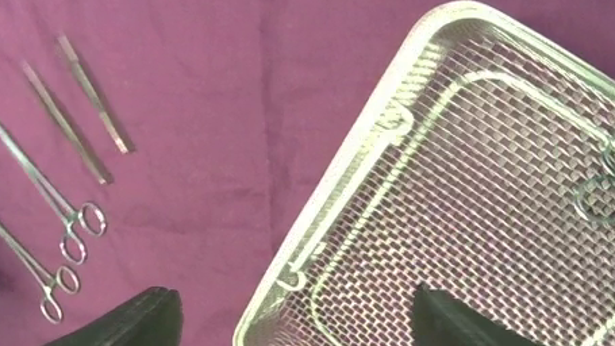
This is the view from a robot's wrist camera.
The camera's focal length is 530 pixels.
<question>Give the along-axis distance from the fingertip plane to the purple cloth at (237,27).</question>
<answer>249 mm</answer>
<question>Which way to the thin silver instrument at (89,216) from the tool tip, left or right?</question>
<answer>Left</answer>
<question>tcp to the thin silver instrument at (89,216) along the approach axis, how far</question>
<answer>223 mm</answer>
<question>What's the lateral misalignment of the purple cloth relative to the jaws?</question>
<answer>Left 37 mm</answer>
